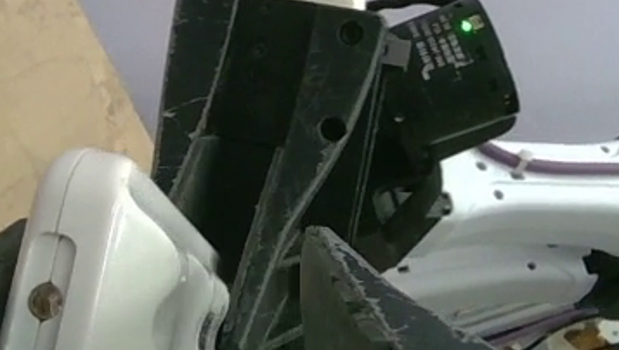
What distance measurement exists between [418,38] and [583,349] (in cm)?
57.1

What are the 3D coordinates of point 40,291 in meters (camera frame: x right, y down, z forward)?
(-0.038, 0.016, 0.102)

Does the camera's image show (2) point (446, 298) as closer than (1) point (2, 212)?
No

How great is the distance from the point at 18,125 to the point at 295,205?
377mm

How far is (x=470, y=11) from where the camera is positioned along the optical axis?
1.060 feet

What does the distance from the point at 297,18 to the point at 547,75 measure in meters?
0.582

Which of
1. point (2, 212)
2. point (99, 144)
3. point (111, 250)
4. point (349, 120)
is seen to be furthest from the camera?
point (99, 144)

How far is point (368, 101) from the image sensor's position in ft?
0.802

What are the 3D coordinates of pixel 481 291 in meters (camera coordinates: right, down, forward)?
(0.110, 0.075, 0.514)

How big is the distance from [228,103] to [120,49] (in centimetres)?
56.7

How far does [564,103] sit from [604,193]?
0.351 metres

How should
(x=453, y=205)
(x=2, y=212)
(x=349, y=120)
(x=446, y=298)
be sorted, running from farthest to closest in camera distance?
(x=446, y=298) → (x=2, y=212) → (x=453, y=205) → (x=349, y=120)

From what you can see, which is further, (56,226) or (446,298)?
(446,298)

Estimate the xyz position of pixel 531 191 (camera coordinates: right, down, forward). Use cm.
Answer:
(12.1, 0.8, 43.5)

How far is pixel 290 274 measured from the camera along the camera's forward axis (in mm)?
220

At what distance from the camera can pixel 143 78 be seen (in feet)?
2.573

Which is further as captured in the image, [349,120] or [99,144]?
[99,144]

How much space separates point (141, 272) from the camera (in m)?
0.112

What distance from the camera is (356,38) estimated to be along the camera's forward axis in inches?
9.43

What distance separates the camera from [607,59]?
76.4cm

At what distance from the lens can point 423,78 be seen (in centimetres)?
31.9

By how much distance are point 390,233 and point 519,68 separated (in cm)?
44.3

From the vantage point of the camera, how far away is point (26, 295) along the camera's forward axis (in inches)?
4.01
